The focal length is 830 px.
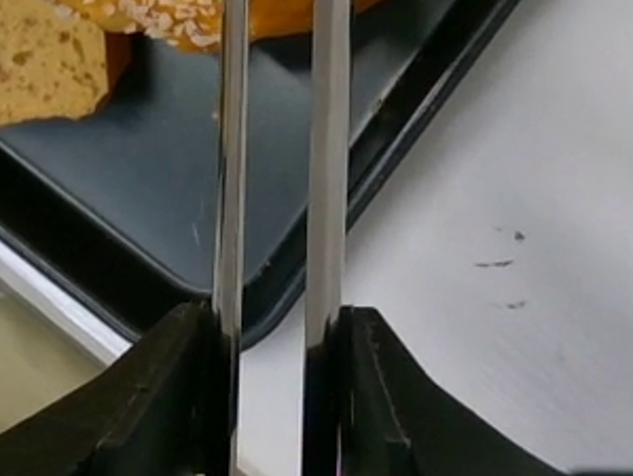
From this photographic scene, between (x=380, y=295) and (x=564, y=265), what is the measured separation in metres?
0.06

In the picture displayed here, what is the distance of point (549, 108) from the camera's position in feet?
0.80

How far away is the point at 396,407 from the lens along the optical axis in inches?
3.82

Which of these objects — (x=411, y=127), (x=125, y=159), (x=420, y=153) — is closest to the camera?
(x=411, y=127)

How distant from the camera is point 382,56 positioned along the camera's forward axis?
252mm

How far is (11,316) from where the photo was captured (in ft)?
0.93

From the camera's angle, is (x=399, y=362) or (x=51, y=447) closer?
(x=51, y=447)

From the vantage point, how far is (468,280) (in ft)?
0.85

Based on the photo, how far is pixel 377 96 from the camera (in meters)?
0.25

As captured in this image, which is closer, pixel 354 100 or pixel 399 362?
pixel 399 362

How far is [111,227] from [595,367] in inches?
6.41

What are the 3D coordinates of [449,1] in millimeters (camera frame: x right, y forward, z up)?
(39, 243, 70)

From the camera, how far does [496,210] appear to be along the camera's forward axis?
25.4cm

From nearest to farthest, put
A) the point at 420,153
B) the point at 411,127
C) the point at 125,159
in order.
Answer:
the point at 411,127
the point at 420,153
the point at 125,159

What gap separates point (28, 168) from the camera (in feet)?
0.93

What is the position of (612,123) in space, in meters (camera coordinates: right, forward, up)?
(0.086, 0.242, 0.033)

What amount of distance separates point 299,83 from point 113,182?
72 mm

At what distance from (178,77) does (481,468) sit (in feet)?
0.69

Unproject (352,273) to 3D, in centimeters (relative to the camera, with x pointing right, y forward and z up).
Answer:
(1.1, 26.7, -1.1)

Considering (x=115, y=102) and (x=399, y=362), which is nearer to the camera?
(x=399, y=362)

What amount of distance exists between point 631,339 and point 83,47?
7.39 inches

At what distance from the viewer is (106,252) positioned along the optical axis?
27.7cm

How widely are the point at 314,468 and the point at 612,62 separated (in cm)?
16.5
